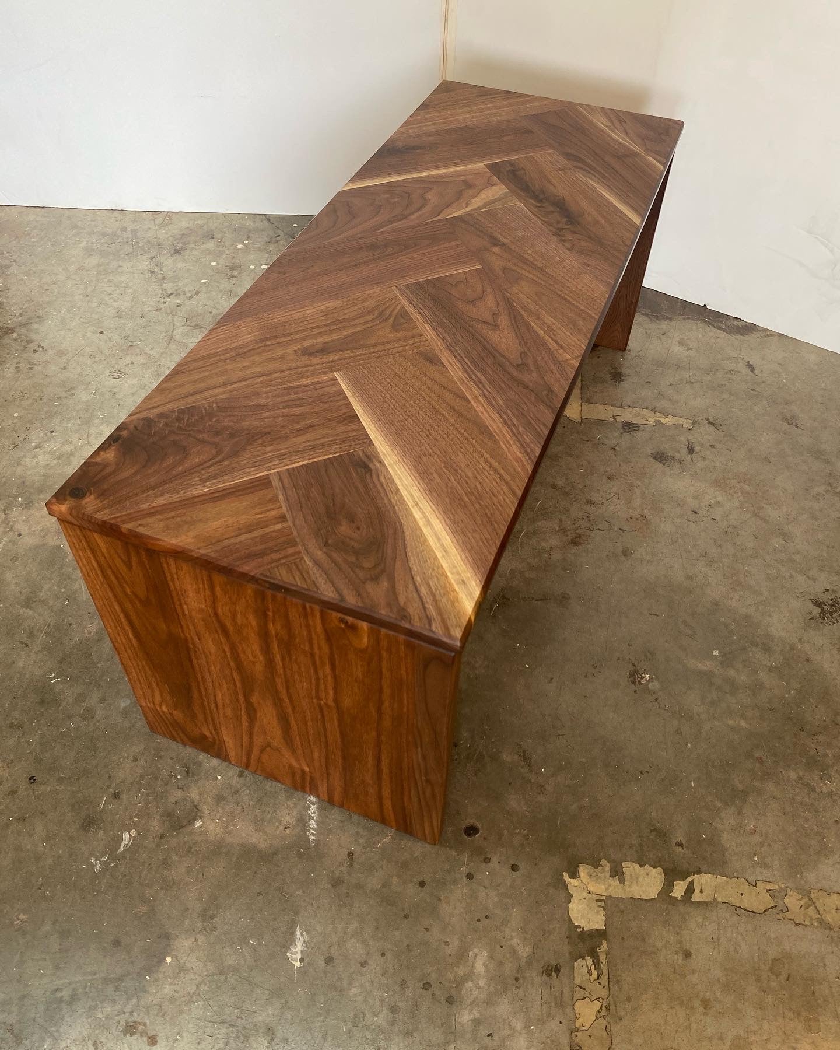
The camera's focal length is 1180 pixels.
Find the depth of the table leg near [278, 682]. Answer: around 134.9 cm
